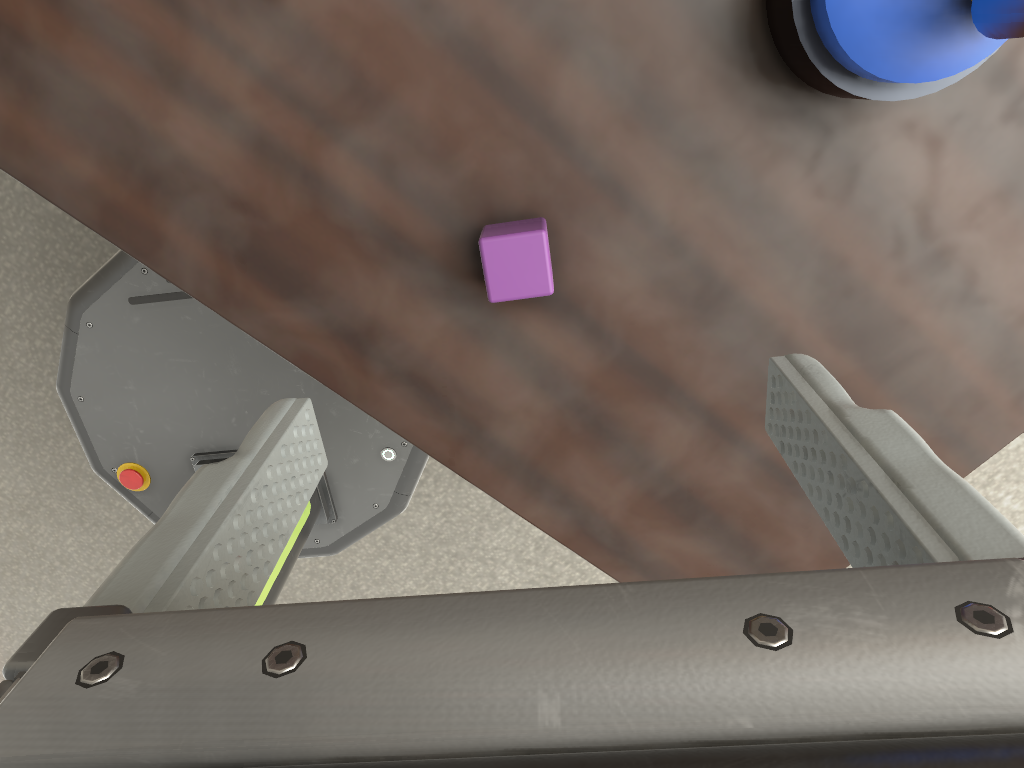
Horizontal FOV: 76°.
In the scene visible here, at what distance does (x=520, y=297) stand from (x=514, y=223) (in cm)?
3.4

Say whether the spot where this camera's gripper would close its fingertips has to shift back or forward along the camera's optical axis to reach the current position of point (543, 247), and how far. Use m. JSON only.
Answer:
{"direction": "forward", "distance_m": 0.104}

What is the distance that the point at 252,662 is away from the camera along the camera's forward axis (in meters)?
0.07

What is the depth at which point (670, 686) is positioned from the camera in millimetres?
62

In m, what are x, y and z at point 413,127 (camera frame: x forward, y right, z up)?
(0.276, -0.041, 0.107)

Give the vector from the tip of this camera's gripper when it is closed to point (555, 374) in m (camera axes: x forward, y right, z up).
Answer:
(0.158, 0.015, 0.012)

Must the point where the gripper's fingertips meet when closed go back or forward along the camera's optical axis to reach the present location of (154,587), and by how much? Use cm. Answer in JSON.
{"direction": "back", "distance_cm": 6.1}

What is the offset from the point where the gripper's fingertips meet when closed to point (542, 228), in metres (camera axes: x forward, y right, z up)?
(0.103, 0.006, 0.070)

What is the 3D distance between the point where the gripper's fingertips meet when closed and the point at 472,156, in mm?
158

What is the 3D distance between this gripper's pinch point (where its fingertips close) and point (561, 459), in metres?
0.18

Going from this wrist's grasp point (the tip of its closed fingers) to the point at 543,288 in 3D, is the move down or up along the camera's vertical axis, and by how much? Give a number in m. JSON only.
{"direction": "up", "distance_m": 0.047}

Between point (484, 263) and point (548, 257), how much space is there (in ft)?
0.09

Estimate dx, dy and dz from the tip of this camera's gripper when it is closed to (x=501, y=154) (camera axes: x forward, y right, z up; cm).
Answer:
(11.6, -1.1, 10.4)

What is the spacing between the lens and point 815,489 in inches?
5.14

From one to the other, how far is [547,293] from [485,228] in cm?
4.0

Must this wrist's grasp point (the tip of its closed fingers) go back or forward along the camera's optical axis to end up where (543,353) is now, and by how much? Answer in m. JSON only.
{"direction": "forward", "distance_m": 0.153}

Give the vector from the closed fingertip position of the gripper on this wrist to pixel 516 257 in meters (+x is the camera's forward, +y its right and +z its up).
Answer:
(0.106, -0.004, 0.059)

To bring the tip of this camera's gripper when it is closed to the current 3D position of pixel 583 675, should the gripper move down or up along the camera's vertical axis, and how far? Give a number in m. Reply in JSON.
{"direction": "down", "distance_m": 0.021}

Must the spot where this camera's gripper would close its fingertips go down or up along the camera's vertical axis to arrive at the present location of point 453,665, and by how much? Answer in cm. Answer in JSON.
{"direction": "down", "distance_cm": 2.2}

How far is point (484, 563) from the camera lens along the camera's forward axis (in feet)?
4.34
